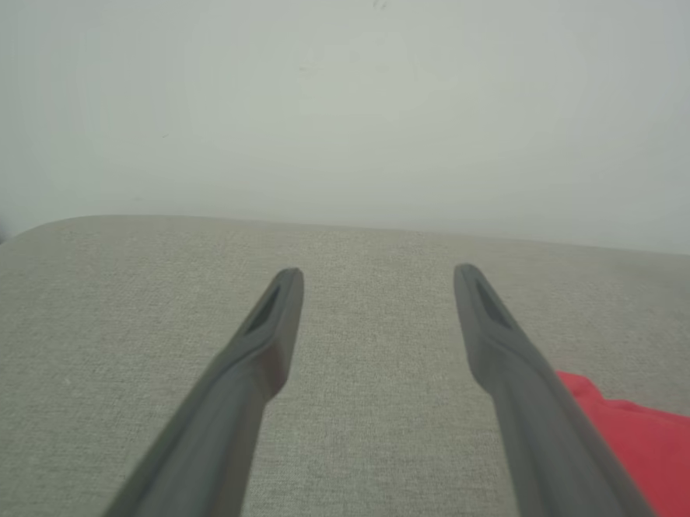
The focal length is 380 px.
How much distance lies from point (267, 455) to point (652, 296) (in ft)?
1.352

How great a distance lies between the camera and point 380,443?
24.0 cm

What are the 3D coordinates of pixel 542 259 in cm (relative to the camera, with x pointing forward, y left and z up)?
(43.7, -23.9, -0.1)

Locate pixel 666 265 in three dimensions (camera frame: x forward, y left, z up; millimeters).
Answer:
(442, -417, -10)

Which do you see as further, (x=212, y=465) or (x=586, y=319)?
(x=586, y=319)

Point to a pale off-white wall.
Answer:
[399, 99]

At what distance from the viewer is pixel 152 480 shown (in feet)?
0.193

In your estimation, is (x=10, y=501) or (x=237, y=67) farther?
(x=237, y=67)

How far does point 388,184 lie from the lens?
2.137 feet

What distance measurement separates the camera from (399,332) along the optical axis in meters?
0.321

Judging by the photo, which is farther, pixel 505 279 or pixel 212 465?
pixel 505 279

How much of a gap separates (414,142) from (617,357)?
1.427ft

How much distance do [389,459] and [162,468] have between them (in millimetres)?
200

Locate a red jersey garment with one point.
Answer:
[680,464]

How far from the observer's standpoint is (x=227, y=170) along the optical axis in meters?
0.667

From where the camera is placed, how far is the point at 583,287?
0.384 meters

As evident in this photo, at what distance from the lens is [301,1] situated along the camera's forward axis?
1.732 feet

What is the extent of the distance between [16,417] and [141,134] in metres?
0.504

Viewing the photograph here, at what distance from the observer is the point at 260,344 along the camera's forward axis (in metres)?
0.080
